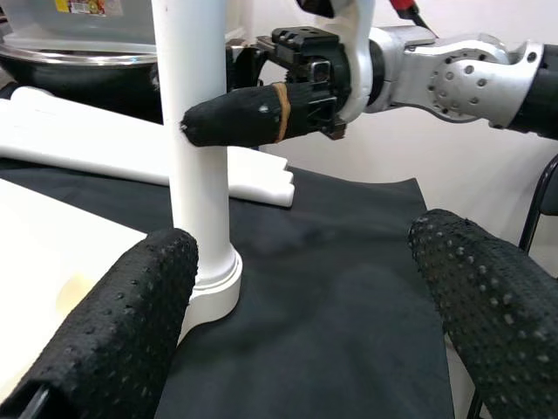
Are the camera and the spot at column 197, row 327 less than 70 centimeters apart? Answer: yep
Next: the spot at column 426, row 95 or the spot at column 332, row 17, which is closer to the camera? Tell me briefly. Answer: the spot at column 332, row 17
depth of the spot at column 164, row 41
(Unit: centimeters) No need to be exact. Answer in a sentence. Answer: I'd say 17 centimeters.
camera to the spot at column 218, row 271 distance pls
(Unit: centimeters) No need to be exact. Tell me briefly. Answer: Maybe 26 centimeters.
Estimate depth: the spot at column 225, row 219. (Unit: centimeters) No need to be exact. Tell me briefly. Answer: Maybe 24 centimeters.
